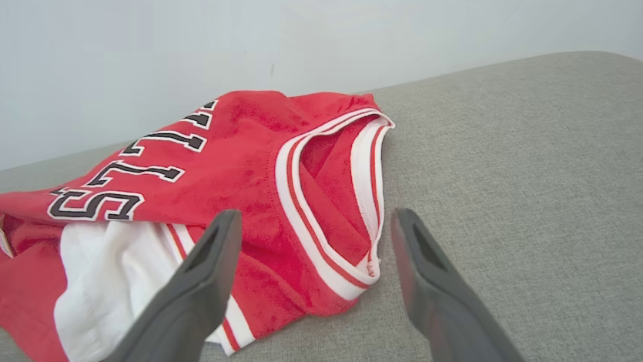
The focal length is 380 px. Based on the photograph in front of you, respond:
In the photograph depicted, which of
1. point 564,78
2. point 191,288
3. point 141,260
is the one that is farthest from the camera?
point 564,78

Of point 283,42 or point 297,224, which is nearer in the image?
point 297,224

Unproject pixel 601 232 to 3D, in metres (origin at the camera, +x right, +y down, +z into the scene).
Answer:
(0.158, 0.030, 0.209)

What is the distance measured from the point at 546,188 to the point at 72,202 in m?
0.300

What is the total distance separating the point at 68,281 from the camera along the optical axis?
8.73 inches

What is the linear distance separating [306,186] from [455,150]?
125 millimetres

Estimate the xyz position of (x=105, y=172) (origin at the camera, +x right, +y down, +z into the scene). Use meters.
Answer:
(-0.142, -0.005, 0.250)

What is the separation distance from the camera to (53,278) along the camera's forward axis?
0.768 feet

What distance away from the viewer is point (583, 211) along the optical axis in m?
0.222

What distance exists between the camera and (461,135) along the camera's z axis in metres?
0.303

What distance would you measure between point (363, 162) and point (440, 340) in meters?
0.188

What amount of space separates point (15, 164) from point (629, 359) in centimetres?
84.5

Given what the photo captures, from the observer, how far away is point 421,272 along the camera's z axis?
0.276 feet

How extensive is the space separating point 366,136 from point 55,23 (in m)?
0.513

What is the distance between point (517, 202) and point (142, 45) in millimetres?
535

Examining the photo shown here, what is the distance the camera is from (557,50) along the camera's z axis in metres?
0.556

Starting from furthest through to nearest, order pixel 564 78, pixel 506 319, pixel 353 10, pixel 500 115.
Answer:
pixel 353 10
pixel 564 78
pixel 500 115
pixel 506 319

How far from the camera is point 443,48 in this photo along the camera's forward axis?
55.3cm

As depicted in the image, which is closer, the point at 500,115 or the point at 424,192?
the point at 424,192

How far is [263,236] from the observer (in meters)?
0.223

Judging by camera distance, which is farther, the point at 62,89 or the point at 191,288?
the point at 62,89

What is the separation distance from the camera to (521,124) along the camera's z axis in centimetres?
30.4

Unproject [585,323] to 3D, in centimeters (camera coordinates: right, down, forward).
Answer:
(12.6, 6.8, 17.6)
